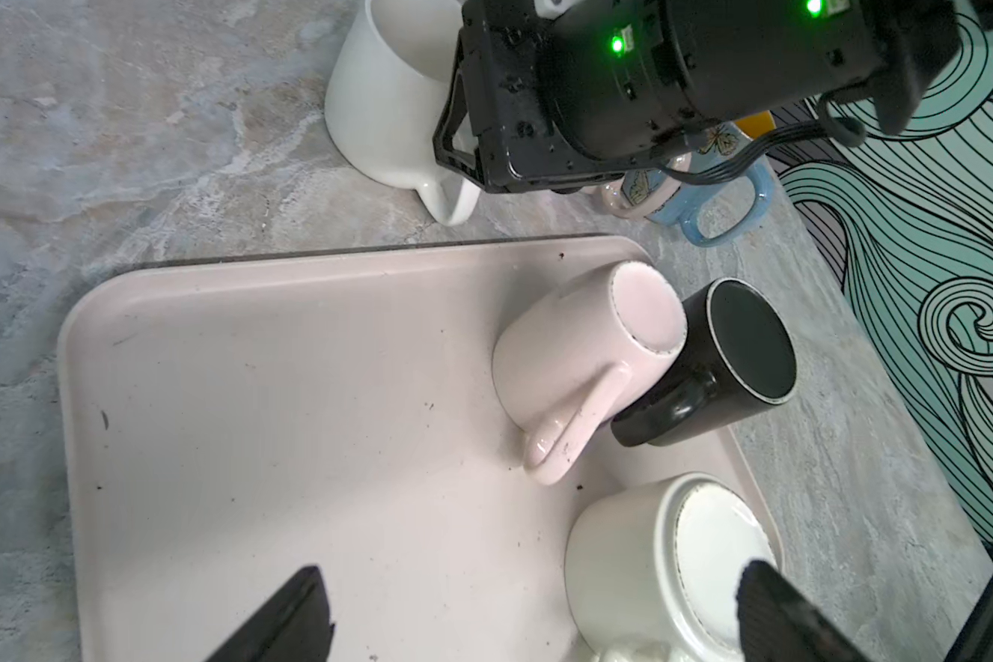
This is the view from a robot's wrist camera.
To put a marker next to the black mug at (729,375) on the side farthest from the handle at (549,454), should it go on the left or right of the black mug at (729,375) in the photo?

right

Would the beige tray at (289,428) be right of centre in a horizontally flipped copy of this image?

yes

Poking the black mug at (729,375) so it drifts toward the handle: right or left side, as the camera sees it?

right

